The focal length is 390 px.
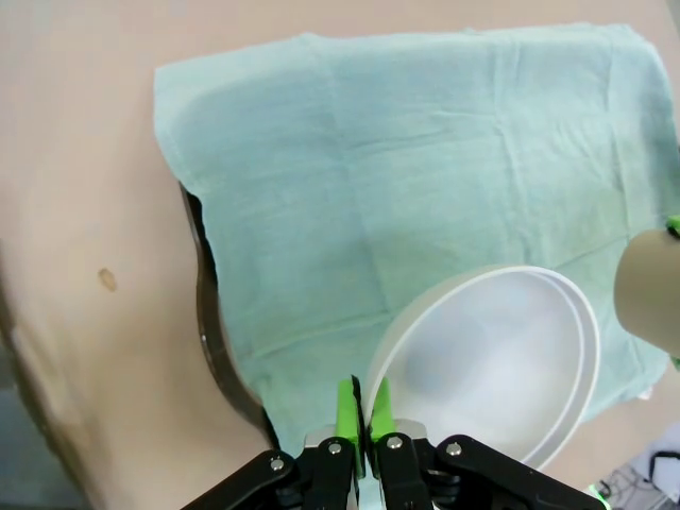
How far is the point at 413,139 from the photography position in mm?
231

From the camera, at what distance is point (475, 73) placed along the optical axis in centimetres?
22.6

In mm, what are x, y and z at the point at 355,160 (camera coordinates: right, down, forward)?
(14, -61, 225)

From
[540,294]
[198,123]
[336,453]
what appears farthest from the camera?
[198,123]

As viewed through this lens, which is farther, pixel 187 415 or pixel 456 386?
pixel 187 415

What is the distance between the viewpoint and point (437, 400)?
0.529 ft

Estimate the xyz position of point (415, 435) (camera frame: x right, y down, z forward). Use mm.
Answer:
(24, 49, 101)

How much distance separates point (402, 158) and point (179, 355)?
186mm

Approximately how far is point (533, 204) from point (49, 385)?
36.3 cm

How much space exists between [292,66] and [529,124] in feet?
0.564

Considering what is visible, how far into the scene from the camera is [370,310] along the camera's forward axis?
235 millimetres

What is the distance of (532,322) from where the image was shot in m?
0.153

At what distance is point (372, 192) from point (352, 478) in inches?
6.86

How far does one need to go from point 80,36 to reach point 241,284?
18.9 centimetres

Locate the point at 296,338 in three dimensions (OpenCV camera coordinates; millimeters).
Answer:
(-22, 45, 230)

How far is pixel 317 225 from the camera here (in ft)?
0.738

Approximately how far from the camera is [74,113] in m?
0.181

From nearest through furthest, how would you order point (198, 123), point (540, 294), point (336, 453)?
1. point (336, 453)
2. point (540, 294)
3. point (198, 123)

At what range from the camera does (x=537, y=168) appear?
247mm

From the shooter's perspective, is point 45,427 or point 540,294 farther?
point 45,427

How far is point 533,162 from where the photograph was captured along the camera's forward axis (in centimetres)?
24.6

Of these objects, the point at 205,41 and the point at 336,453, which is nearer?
the point at 336,453
